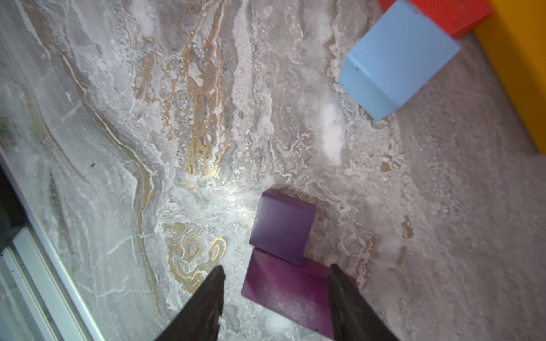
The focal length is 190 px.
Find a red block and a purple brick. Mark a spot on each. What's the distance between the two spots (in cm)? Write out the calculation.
Red block: at (457, 16), depth ≈ 8.4 cm
Purple brick: at (285, 216), depth ≈ 10.3 cm
Gap across the image ≈ 11.4 cm
Depth gap = 10.3 − 8.4 = 1.9 cm
Straight-line distance = √(gap across the image² + depth gap²) = √(11.4² + 1.9²) = 11.6 cm
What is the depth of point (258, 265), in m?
0.11
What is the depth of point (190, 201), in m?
0.13
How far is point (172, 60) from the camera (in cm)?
13.2
